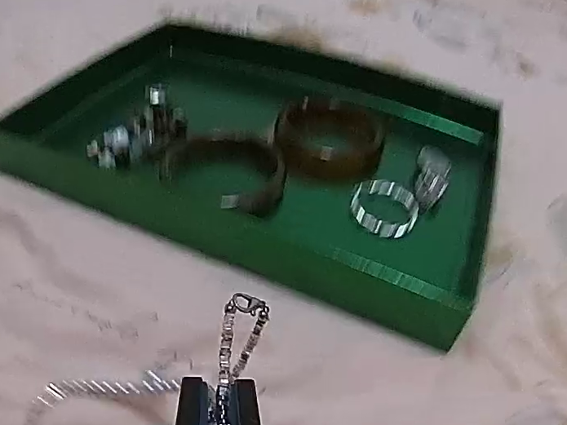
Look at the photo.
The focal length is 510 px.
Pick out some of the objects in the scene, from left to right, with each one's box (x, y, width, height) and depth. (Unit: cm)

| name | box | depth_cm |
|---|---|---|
| dark cuff bracelet | [160, 132, 126, 84] | 31.3 |
| brown bangle | [273, 96, 111, 86] | 33.3 |
| thin silver bangle | [350, 179, 69, 59] | 29.5 |

